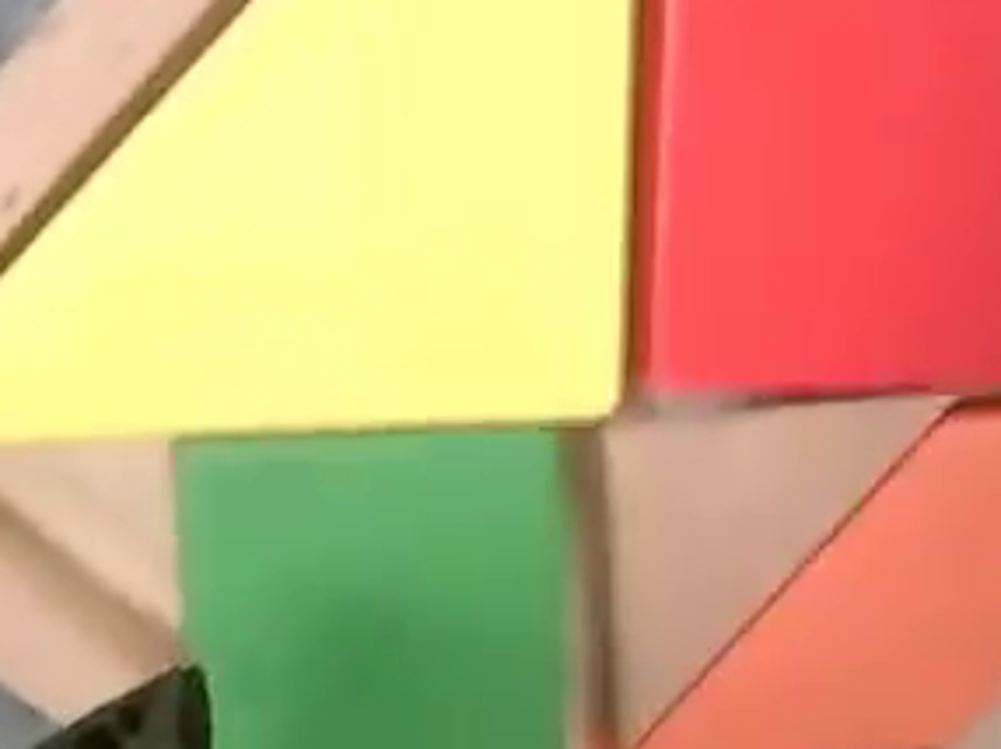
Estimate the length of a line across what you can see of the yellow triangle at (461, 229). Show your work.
Actual size ≈ 4.6 cm
Edge pixels: (234, 22), (622, 376)
Apparent size = √((622 - 234)² + (376 - 22)²) = 525 px
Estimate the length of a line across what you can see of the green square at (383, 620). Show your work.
Actual size ≈ 3.5 cm
Edge pixels: (192, 633), (565, 608)
Apparent size = √((565 - 192)² + (633 - 608)²) = 374 px
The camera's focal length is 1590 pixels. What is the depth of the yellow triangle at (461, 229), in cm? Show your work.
Distance = focal length × actual size / apparent size = 1590 × 4.6 / 525 = 13.9 cm
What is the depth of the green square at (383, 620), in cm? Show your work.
Distance = focal length × actual size / apparent size = 1590 × 3.5 / 374 = 14.9 cm
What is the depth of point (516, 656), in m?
0.149
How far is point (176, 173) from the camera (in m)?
0.137
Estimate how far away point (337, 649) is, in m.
0.148
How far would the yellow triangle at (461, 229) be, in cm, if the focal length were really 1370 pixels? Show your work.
Distance = focal length × actual size / apparent size = 1370 × 4.6 / 525 = 12.0 cm
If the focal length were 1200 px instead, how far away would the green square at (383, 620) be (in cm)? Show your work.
Distance = focal length × actual size / apparent size = 1200 × 3.5 / 374 = 11.2 cm
